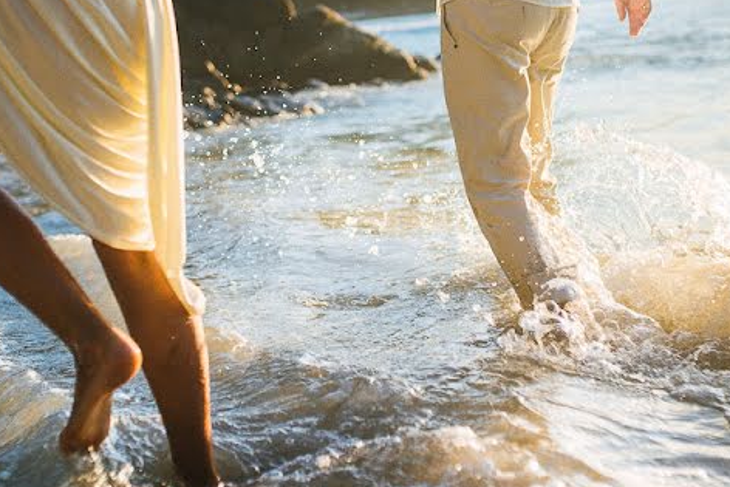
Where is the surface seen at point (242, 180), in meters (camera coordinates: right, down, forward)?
(-1.07, -0.56, 7.58)

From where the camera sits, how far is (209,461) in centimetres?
204

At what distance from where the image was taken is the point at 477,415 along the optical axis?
2.47m

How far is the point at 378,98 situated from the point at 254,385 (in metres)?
14.3

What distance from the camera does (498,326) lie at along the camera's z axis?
3.25m

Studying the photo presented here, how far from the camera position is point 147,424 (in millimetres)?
2471

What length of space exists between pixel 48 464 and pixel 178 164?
0.87 meters

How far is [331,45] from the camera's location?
21568 mm

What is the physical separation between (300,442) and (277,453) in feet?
0.26

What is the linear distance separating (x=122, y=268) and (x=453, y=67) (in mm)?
1748

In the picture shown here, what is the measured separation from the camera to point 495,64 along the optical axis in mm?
3174

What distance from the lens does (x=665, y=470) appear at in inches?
83.0

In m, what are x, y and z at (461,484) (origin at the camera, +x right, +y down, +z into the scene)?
(0.22, 0.55, 2.03)

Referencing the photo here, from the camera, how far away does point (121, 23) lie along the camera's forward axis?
178 cm

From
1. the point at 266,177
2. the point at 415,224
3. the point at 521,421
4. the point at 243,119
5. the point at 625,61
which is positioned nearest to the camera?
the point at 521,421

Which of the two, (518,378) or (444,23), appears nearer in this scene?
(518,378)

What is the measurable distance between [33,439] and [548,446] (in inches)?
53.5

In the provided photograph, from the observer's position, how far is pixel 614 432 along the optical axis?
2323mm

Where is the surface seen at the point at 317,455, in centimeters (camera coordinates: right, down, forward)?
(-12, 54, 226)

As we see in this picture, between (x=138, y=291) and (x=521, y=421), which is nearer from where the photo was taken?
(x=138, y=291)

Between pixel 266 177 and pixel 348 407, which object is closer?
pixel 348 407

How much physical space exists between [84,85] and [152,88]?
134mm

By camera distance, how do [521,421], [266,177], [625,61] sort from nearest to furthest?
[521,421] < [266,177] < [625,61]
